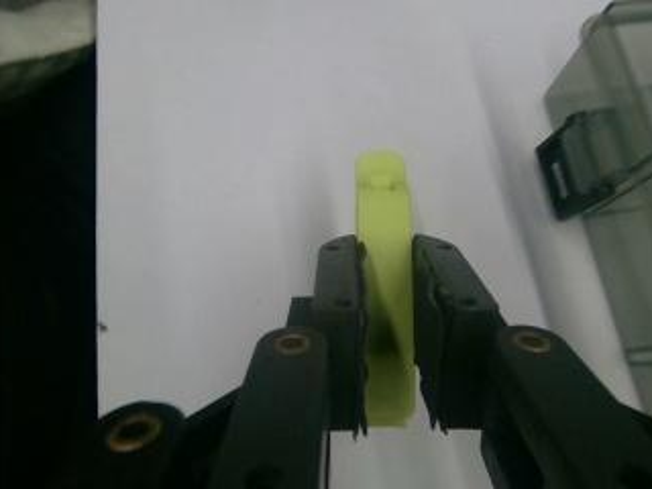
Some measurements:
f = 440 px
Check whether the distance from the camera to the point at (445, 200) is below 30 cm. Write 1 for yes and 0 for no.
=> 1
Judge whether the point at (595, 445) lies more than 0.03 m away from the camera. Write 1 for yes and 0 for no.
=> 1
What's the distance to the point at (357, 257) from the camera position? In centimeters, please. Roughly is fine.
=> 9 cm
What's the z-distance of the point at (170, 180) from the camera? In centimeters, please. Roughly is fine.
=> 15 cm
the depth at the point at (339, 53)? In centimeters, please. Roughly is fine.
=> 17 cm
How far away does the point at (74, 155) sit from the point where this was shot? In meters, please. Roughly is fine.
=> 0.25 m
